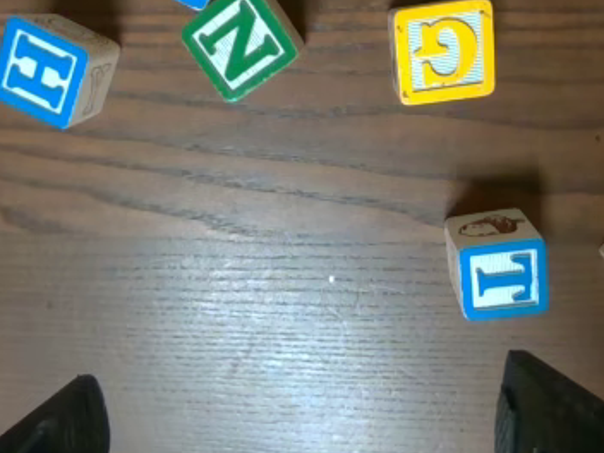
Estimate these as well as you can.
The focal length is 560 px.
Q: In this image, would the blue block at (42, 60) be right or left of the yellow block at (441, 36)?
A: Left
Q: do the fingertips undershoot the blue block at (42, 60) when the gripper goes 28 cm forward? Write 1 for yes and 0 for no.
A: 0
